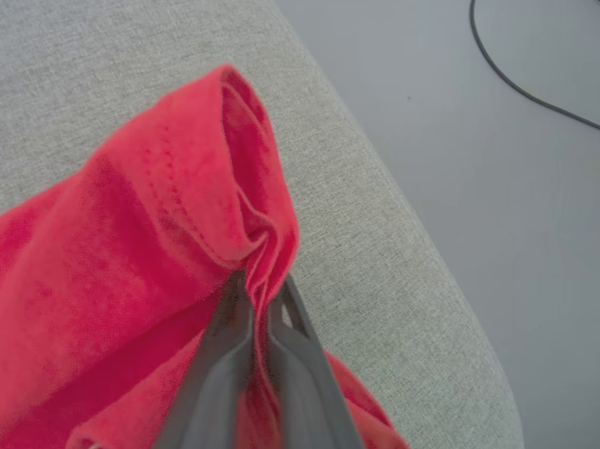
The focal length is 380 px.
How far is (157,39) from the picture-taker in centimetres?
18.9

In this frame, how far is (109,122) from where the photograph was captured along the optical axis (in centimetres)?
17.8

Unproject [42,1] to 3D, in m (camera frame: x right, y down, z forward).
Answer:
(-0.147, -0.129, 0.194)

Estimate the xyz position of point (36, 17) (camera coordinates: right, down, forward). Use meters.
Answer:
(-0.148, -0.117, 0.190)

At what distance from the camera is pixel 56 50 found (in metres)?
0.185

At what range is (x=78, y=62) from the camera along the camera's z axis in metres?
0.185

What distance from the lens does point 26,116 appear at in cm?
17.1

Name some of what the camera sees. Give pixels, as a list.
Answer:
- garment (111, 258)
- grey floor (532, 167)

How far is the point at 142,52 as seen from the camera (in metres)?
0.190

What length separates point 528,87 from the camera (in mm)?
537

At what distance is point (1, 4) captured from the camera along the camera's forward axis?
0.188 metres
